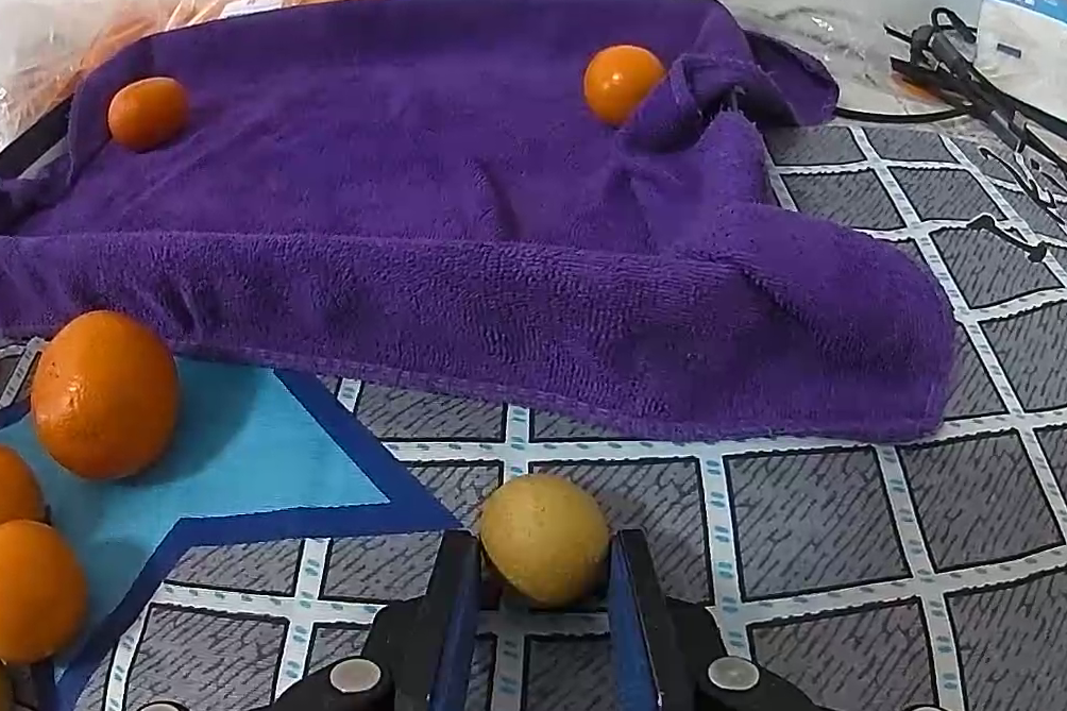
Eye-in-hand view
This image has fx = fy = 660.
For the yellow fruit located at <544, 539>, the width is two centimetres.
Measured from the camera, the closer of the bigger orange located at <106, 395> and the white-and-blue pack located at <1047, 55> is the bigger orange.
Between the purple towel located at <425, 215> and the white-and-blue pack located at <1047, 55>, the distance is thirty-four centimetres.
